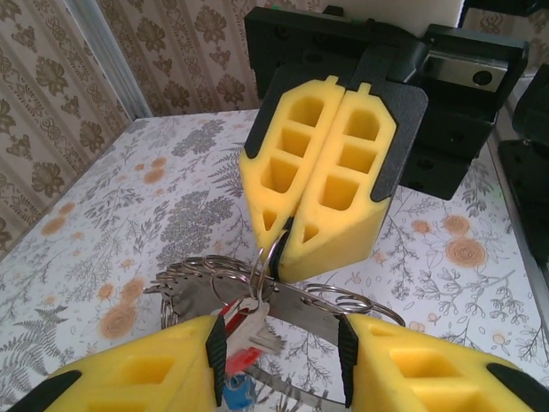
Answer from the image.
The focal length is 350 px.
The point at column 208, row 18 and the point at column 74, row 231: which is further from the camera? Looks like the point at column 208, row 18.
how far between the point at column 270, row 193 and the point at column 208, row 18 About 26.5 in.
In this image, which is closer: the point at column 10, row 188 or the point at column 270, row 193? The point at column 270, row 193.
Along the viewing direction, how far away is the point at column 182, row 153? 25.6 in from the camera.
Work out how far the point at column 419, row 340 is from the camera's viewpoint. I'd estimate 2.9 in.
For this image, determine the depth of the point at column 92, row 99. Roughly 29.3 in from the viewpoint.
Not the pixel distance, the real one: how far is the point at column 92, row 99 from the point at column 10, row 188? Straight line: 10.4 in.
